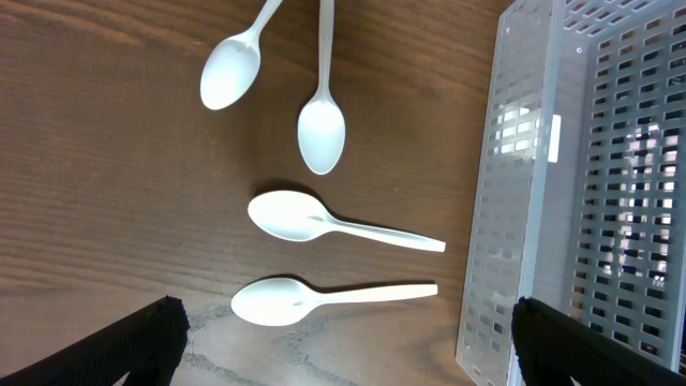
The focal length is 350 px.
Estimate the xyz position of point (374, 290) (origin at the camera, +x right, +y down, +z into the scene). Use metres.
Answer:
(0.024, 0.080, 0.290)

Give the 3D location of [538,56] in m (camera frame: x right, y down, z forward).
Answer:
(0.137, -0.097, 0.244)

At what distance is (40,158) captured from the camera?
24.1cm

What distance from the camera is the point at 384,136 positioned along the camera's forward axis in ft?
0.962

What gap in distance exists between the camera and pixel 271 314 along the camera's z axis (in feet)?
0.887

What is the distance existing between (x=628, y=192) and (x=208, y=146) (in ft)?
1.118

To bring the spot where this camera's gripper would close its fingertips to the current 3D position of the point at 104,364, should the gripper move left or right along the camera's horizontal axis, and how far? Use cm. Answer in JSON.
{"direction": "left", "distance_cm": 4.5}

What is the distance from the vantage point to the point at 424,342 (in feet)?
0.987

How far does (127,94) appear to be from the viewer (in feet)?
0.827

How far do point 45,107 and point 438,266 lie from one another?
323 mm

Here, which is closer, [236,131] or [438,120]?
[236,131]

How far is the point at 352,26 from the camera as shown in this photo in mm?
288

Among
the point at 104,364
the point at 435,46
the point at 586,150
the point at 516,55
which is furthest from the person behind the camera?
the point at 586,150

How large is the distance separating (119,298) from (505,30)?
37.9 cm

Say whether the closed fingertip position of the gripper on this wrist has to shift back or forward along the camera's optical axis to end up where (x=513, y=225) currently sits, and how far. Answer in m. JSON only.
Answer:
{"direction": "forward", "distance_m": 0.150}

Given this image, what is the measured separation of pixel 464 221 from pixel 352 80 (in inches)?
6.15

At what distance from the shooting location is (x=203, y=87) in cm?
26.2

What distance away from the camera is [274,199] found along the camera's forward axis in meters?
0.264

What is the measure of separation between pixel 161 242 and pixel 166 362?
0.194 metres

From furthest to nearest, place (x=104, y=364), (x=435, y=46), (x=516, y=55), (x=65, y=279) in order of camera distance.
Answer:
(x=435, y=46)
(x=516, y=55)
(x=65, y=279)
(x=104, y=364)

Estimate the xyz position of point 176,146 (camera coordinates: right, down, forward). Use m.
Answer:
(-0.127, -0.035, 0.259)

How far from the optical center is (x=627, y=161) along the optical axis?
0.950 feet

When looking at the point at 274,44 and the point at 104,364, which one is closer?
the point at 104,364

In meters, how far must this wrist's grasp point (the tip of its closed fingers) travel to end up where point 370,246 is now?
0.197

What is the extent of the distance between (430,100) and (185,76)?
7.81 inches

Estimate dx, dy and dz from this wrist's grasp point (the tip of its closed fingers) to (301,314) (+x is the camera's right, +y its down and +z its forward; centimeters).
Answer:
(-3.4, 6.2, 17.9)
